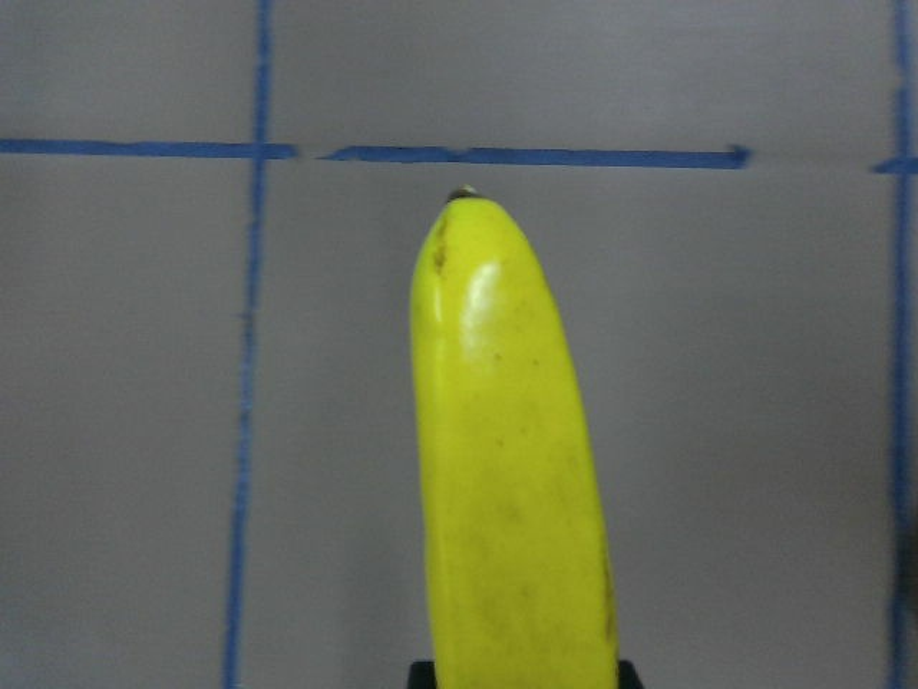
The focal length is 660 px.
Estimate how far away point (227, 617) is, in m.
0.427
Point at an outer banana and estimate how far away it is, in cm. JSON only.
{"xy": [521, 606], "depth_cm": 12.0}
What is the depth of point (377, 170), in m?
0.427
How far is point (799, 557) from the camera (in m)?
0.386
